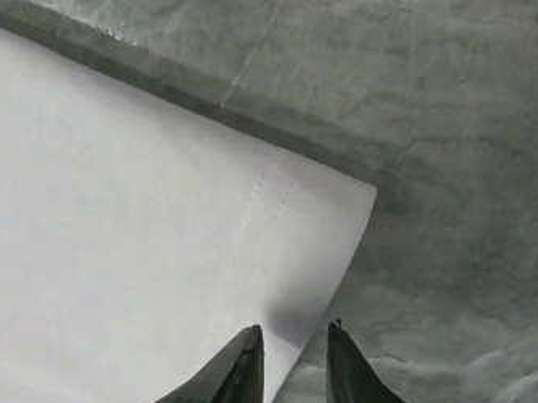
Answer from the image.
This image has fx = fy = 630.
> How far ahead of the fingertips is the white cloth near column 31, row 243, measured along the gripper's pointing direction?
0.030 m
> Which way should the end effector shift to line up with the white cloth near column 31, row 243, left or right?
Left
